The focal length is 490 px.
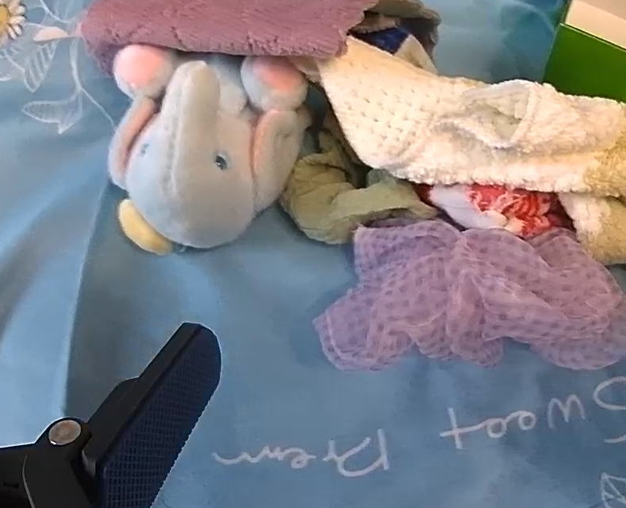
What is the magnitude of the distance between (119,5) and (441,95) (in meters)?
0.153

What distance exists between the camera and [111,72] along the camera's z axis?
0.221m

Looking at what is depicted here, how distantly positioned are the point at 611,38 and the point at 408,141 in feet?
0.897

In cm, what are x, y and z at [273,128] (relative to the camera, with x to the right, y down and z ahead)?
(-1.8, -5.4, 20.9)

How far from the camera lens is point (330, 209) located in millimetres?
208

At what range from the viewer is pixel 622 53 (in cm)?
19.6

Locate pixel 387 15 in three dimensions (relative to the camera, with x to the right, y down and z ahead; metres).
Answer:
(0.034, -0.119, 0.223)

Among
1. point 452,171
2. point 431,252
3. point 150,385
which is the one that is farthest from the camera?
point 452,171

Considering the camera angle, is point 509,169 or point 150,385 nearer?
point 150,385

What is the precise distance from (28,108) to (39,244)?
0.087 m

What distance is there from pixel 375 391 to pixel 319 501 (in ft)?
0.165

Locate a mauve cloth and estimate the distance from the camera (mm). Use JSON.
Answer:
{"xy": [225, 13], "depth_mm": 181}

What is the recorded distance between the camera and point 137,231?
0.208 m

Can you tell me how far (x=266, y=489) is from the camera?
172 mm

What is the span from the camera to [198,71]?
0.175m

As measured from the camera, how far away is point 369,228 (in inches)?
8.01

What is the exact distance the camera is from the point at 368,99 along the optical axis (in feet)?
0.633

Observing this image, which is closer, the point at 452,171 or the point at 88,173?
the point at 452,171

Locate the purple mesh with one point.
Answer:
(473, 304)
